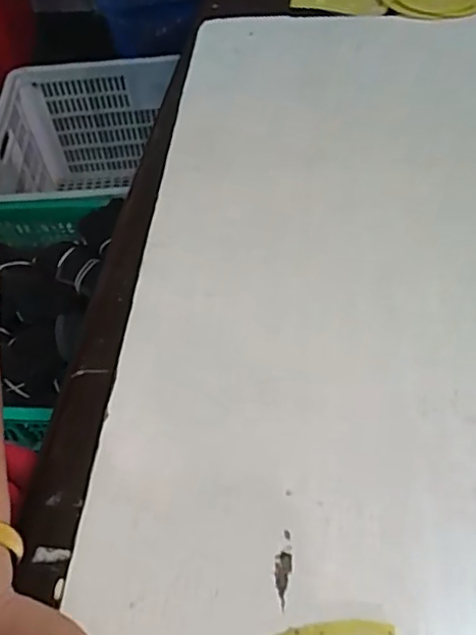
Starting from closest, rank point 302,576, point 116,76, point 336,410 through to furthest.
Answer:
1. point 302,576
2. point 336,410
3. point 116,76

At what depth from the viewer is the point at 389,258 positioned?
33.4 cm

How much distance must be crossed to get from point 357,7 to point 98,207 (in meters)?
0.63

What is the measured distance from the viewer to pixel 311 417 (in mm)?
274

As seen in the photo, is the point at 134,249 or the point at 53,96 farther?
the point at 53,96

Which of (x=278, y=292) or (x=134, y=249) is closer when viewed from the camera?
(x=278, y=292)

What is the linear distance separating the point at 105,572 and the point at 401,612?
115 millimetres

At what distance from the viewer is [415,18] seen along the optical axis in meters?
0.48

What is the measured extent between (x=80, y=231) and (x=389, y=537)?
3.050 feet

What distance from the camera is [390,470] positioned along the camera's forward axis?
25.9 centimetres

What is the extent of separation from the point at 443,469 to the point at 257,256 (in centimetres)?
14.9

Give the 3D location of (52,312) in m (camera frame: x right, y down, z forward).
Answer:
(-0.294, -0.008, 0.945)

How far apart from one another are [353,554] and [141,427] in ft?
0.35

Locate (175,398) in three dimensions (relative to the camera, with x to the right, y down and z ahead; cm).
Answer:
(-3.0, 3.8, 28.6)

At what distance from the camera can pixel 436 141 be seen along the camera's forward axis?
0.37m

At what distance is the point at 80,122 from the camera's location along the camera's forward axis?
1446 millimetres

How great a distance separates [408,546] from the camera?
24.1 cm

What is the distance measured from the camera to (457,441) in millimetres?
265

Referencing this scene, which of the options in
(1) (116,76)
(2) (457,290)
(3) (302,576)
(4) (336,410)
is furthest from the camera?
(1) (116,76)

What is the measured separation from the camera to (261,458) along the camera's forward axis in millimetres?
266

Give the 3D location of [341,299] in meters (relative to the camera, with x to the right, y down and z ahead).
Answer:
(0.056, -0.010, 0.321)

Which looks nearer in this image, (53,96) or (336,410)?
(336,410)

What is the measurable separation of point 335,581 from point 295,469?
4.7cm
